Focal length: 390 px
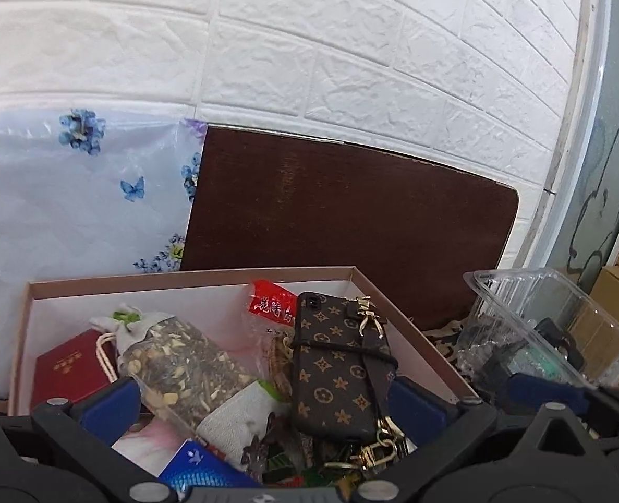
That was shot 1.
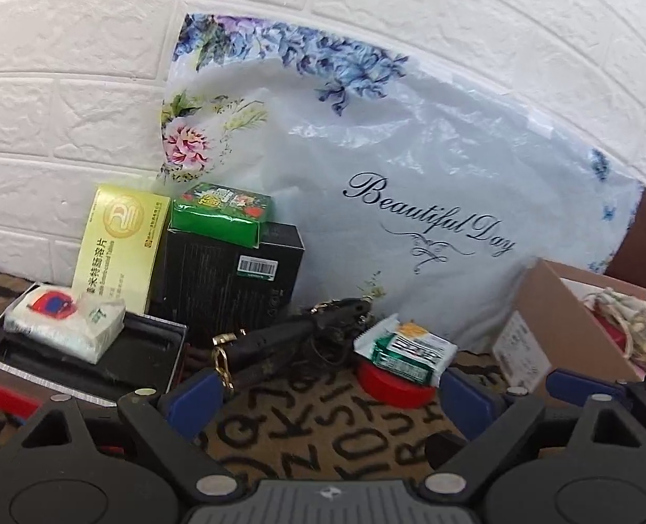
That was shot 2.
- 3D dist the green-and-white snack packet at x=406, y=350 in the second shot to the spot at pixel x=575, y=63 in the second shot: 32.4 cm
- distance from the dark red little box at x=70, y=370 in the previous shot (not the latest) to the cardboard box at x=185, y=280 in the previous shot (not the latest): 12.0 cm
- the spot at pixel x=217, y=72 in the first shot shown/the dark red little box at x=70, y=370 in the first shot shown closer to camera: the dark red little box at x=70, y=370 in the first shot shown
